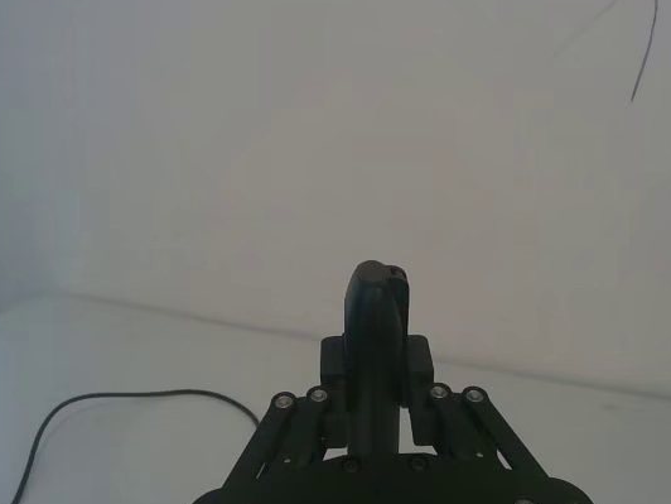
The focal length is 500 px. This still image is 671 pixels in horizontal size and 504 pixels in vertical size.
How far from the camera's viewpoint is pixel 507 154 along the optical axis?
1.711 feet

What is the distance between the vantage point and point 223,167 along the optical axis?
2.117ft

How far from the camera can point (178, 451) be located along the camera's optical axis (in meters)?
0.455

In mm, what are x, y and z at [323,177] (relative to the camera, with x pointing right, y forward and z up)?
(-14, 604, 91)

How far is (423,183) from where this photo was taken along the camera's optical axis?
56.4cm

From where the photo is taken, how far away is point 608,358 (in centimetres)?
57.2

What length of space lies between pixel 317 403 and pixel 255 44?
1.707 ft

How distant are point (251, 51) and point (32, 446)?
1.531 ft

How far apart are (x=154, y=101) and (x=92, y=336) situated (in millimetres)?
312

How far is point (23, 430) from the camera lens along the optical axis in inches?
19.15

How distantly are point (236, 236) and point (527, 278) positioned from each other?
37.8 cm

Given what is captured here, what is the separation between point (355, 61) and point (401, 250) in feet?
0.739

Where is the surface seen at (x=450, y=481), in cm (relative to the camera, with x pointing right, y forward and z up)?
(2.5, 10.7, -5.0)

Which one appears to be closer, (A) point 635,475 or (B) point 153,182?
(A) point 635,475

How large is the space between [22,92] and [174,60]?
0.260 metres

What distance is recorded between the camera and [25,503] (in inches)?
16.19

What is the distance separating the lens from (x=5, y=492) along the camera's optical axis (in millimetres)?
422

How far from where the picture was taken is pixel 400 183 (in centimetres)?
57.3

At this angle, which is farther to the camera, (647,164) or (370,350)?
(647,164)

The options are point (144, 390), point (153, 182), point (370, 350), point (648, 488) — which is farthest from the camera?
point (153, 182)

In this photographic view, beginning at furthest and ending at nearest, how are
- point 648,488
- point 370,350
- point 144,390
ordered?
point 144,390
point 648,488
point 370,350

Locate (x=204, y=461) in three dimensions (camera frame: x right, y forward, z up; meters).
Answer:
(-0.116, 0.443, -0.186)

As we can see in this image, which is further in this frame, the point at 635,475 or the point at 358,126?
the point at 358,126
